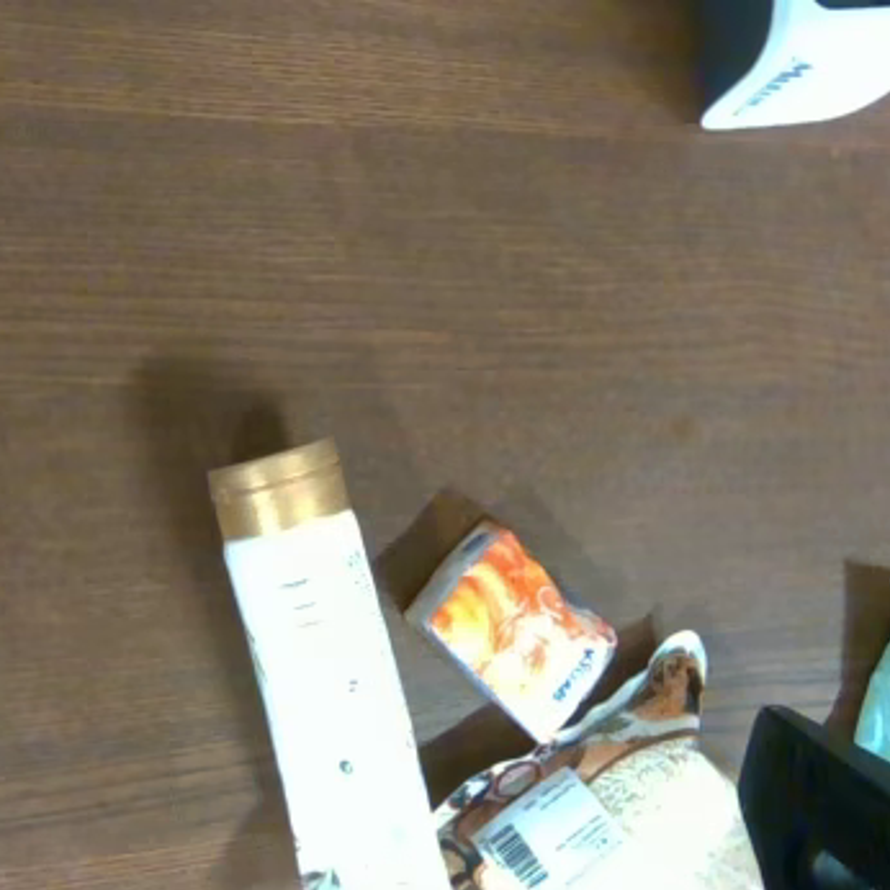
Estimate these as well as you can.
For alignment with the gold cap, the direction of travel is left.
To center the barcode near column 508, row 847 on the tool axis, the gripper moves 2.6 in to the right and 7.9 in down.
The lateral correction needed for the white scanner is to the right.
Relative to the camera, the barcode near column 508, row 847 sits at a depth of 12.6 in.
